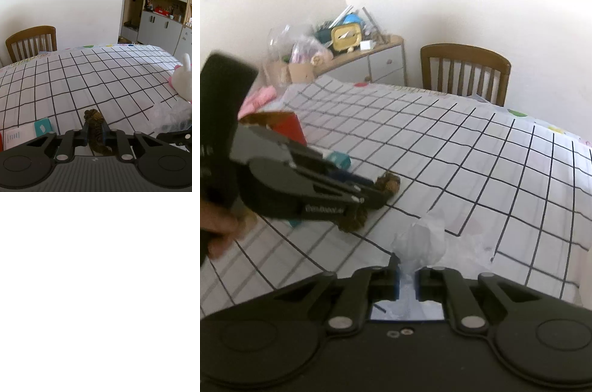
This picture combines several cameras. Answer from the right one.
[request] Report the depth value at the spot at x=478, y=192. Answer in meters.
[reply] 0.237 meters
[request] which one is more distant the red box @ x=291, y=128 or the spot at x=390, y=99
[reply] the spot at x=390, y=99
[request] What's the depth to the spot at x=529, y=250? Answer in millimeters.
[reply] 180 millimeters
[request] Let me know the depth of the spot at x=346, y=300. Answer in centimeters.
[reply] 6.8 centimeters
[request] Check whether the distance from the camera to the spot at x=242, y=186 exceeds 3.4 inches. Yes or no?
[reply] yes
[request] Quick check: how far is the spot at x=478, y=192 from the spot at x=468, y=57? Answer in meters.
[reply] 0.855 meters
